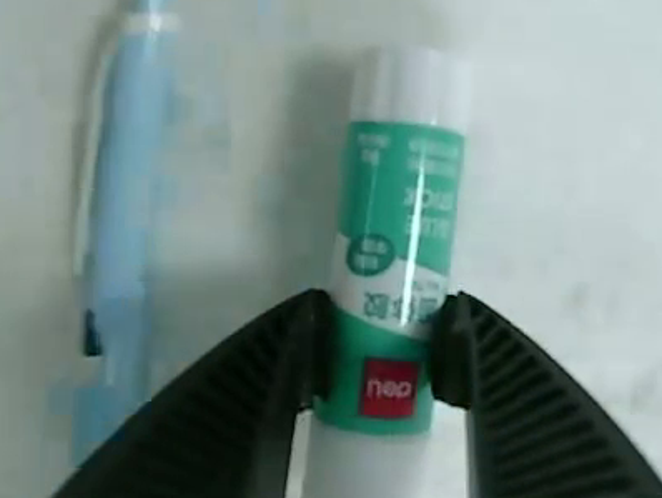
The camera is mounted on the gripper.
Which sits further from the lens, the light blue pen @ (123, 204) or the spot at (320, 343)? the light blue pen @ (123, 204)
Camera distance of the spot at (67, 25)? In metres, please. 0.172 m
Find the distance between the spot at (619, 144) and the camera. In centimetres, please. 16.3 cm
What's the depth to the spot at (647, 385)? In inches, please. 6.9 in
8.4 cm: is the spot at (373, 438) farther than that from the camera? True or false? true
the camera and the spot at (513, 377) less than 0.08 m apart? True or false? false
